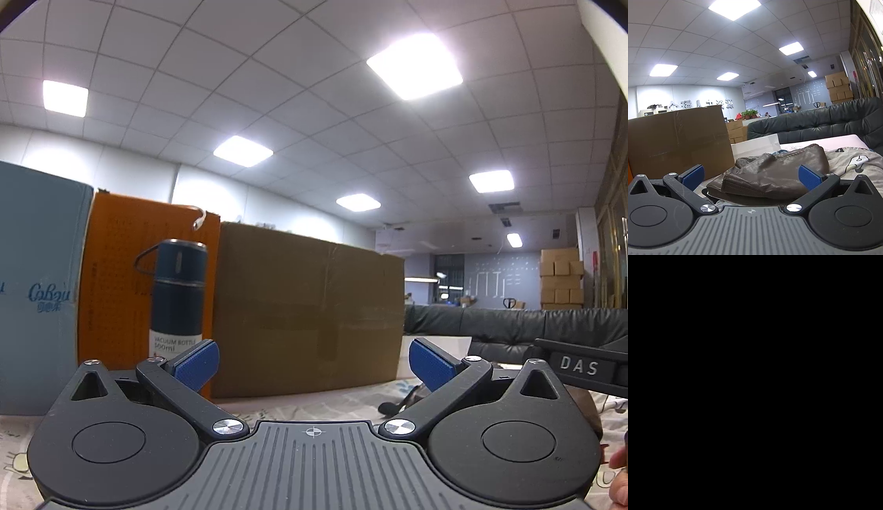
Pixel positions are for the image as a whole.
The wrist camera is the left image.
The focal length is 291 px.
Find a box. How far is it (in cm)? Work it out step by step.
Location: (310, 310)
Edges: (304, 393), (313, 238)
Size in the image = √((313 - 304)² + (393 - 238)²) = 155 px
Physical size ≈ 23.6 cm
Distance = focal length · physical size / size in the image = 291 · 23.6 / 155 = 44.3 cm
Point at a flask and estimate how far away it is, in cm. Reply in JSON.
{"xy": [178, 294], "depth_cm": 20.8}
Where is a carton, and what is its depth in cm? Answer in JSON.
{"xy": [114, 282], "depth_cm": 28.8}
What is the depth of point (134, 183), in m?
3.094
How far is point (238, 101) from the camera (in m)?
2.276
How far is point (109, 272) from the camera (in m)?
0.284
